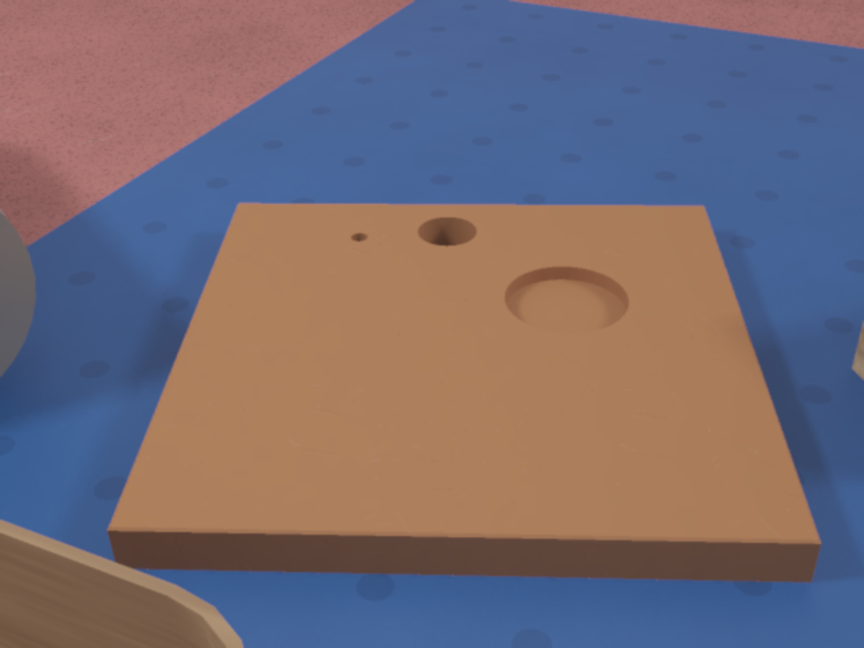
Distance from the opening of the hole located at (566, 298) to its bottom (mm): 4
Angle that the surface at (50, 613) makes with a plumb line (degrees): 0
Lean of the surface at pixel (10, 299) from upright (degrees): 0
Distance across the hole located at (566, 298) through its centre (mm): 30
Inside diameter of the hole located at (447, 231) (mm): 16
